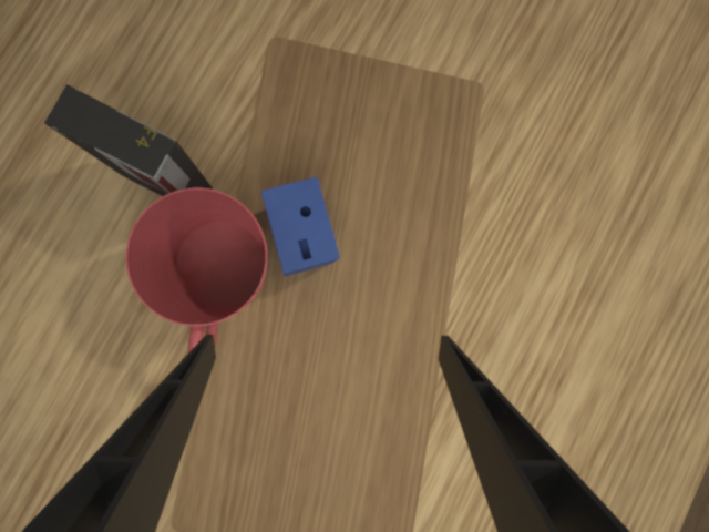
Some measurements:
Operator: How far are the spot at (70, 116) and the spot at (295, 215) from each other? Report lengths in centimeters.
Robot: 16
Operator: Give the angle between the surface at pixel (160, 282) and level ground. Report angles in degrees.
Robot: 86
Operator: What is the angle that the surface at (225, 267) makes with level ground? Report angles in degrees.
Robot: 0
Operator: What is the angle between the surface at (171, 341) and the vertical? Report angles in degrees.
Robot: 90
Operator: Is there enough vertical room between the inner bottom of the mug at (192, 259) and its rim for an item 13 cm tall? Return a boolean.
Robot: False
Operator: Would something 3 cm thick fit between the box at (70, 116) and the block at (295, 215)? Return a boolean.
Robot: True
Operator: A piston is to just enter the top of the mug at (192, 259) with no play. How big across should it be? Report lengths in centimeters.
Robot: 9
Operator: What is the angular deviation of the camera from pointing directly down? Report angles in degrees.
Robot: 10
